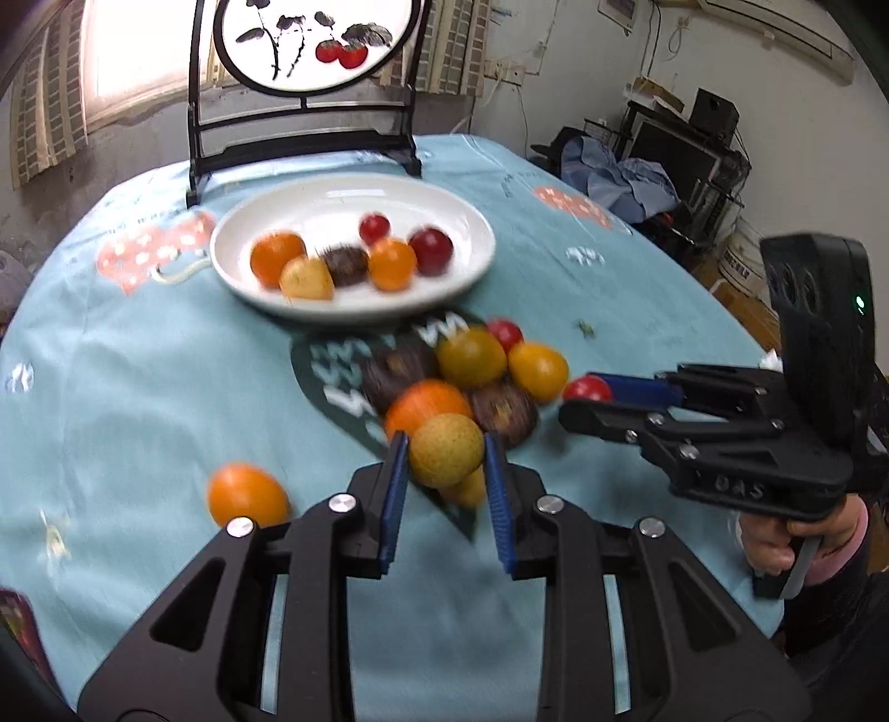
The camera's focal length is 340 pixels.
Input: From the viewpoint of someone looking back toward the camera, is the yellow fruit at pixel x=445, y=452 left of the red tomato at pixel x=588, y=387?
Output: No.
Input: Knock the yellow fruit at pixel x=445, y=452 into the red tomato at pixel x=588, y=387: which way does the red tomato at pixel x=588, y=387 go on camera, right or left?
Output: Right.
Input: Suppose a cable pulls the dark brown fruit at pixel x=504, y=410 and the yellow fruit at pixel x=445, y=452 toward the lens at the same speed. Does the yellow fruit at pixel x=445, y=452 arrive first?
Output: Yes.
